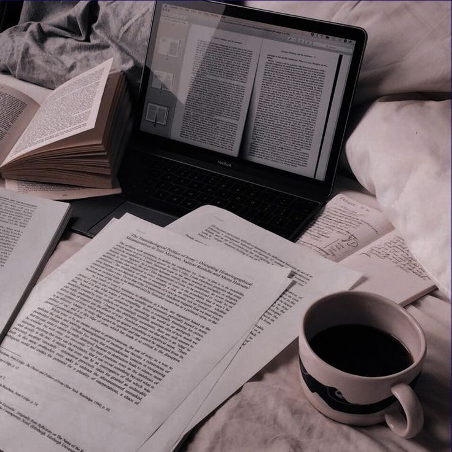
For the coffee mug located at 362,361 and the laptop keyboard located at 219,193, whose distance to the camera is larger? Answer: the laptop keyboard
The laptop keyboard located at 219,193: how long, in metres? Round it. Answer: 0.23 m
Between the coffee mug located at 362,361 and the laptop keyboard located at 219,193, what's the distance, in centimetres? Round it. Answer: 35 cm
